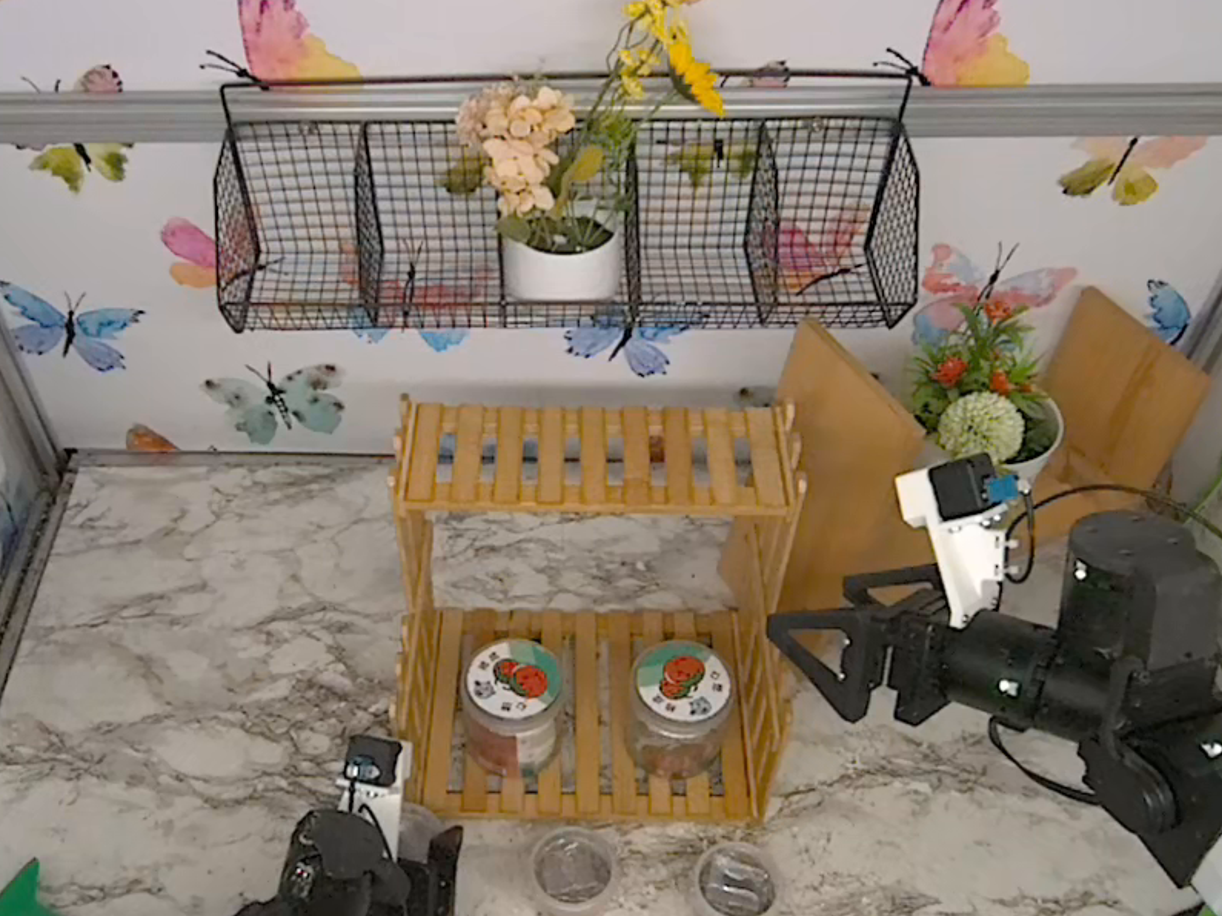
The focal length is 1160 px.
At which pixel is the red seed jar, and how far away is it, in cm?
(575, 876), 87.3 cm
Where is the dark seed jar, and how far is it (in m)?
(735, 886), 0.873 m
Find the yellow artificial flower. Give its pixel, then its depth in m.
(660, 40), 0.834 m
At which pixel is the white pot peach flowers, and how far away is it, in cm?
(561, 222), 91.3 cm
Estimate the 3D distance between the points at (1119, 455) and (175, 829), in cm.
92.1
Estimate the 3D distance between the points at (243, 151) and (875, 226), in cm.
54.5
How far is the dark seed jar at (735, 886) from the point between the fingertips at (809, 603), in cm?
25.9
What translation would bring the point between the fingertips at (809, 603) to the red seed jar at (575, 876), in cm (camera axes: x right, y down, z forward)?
-14.4, 21.1, 13.9
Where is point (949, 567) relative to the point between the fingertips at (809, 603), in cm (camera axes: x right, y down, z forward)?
5.7, -2.3, -8.9
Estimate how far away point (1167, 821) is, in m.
0.540
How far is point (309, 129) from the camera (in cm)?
94.7
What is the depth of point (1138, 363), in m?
1.039
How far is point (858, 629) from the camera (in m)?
0.639
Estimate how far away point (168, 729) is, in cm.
103.4
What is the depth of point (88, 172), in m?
1.020
